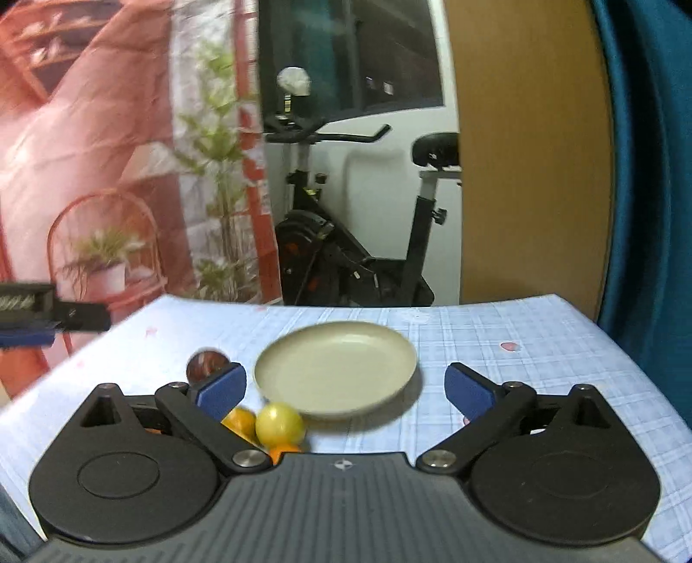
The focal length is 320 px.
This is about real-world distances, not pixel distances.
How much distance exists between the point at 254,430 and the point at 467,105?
2.117ft

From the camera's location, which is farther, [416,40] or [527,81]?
[416,40]

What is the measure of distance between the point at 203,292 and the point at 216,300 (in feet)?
0.22

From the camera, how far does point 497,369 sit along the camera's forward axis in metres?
0.36

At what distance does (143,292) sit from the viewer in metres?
0.97

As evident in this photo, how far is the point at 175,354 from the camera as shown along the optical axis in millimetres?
466

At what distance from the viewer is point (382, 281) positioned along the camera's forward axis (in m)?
1.20

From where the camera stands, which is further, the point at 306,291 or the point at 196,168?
the point at 306,291

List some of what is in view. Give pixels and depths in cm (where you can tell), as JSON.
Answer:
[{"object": "dark apple", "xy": [206, 364]}, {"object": "empty plate", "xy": [337, 368], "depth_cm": 40.0}, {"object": "wooden panel", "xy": [532, 152], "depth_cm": 48.9}, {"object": "table", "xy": [541, 347], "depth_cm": 38.7}, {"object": "yellow-green fruit", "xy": [279, 423], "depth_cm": 26.5}]

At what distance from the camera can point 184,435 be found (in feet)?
0.22

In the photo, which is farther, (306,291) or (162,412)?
(306,291)

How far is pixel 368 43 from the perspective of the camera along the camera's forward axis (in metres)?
1.31

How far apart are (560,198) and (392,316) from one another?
0.39 meters

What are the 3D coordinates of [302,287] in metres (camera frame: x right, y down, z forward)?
(-0.176, 0.010, 1.470)

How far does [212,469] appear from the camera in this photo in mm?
51

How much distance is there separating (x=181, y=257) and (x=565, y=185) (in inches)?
45.52

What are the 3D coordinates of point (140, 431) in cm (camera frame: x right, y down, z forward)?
(-4.6, 3.3, 5.8)

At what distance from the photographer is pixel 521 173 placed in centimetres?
51.8
